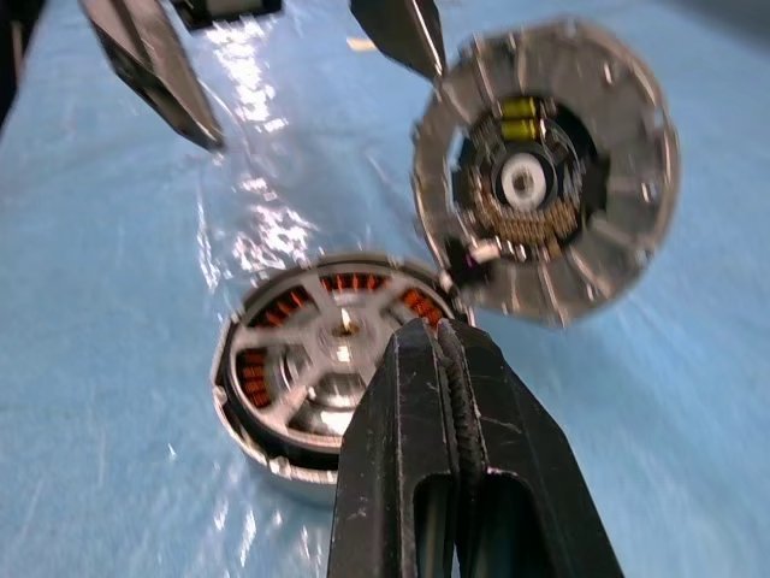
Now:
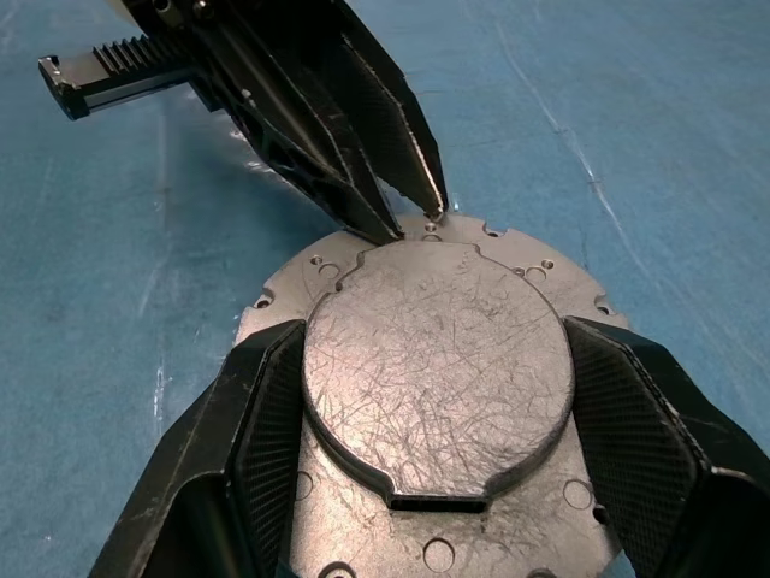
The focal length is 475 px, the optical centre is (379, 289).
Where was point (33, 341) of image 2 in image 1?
[135, 344]
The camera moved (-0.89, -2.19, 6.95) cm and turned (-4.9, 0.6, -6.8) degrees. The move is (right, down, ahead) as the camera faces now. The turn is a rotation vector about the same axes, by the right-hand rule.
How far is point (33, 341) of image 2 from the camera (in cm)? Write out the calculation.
Same point in image 1: (135, 344)
Lens distortion: small
Corrected for the turn = (135, 344) rotated by (4.9, -0.6, 6.8) degrees = (127, 274)
Disparity in x = 127 − 33 = 94 px
Pixels from centre = 127 − 379 = -252 px
Depth = (focal length × move right − pixels from centre × move ahead) / disparity = (475 × (-0.89) − (-252) × 6.95) / 94 = (-422.75 − (-1751.4)) / 94 = 1328.65 / 94 = 14.1 cm
